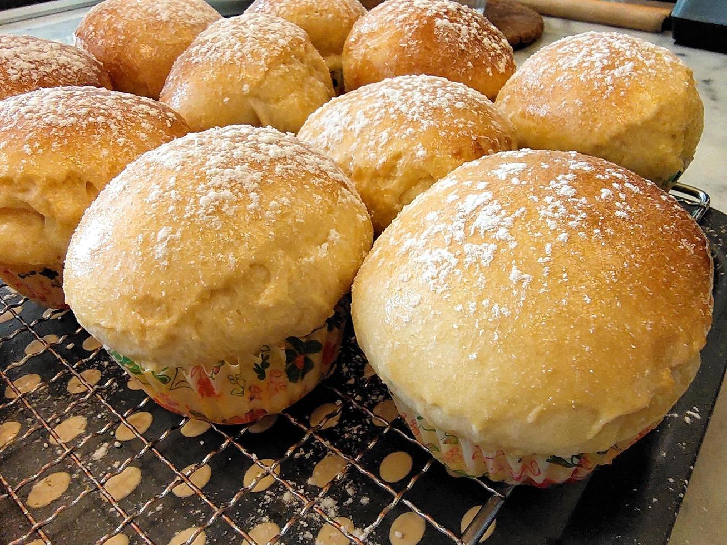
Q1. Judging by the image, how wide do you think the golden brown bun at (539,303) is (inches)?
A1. around 3.2 inches

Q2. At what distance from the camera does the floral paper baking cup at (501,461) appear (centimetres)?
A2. around 20.5 centimetres

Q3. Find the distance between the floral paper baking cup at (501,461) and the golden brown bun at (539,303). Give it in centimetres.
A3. around 4.5 centimetres

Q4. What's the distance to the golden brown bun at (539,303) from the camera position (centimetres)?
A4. around 18.5 centimetres

